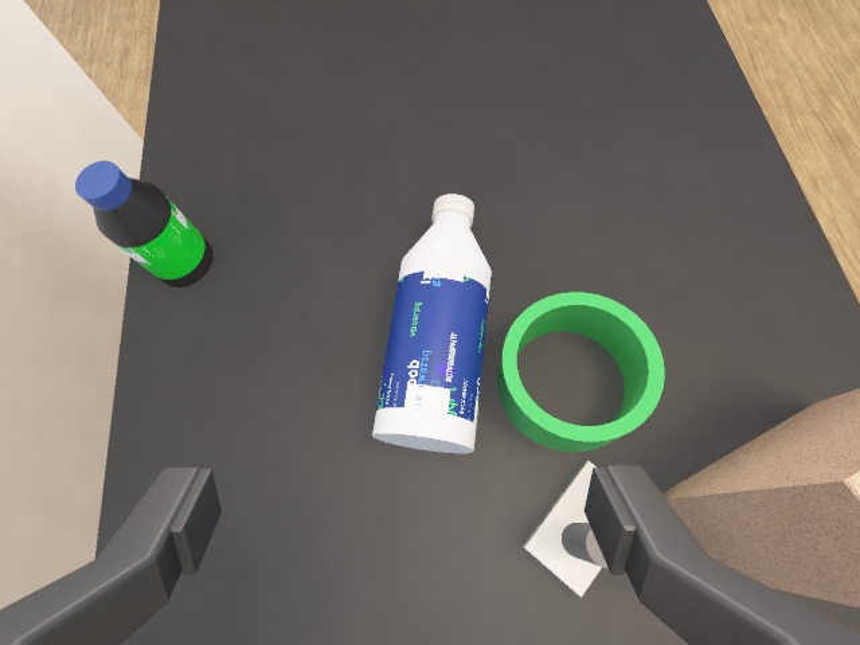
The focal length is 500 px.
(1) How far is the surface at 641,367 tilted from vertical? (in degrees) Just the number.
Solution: 1
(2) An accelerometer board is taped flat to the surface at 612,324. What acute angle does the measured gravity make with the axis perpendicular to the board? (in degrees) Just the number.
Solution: 90
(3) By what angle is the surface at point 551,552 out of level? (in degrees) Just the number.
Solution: 0
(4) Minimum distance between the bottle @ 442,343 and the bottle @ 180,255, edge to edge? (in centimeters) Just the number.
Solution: 16.6
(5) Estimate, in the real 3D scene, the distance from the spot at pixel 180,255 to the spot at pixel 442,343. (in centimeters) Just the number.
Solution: 21.8
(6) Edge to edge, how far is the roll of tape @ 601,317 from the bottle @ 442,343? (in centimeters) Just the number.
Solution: 1.1
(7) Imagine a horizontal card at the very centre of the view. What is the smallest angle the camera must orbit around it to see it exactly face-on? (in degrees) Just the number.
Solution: 22
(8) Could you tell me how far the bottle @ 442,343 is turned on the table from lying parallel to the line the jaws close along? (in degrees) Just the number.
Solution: 81
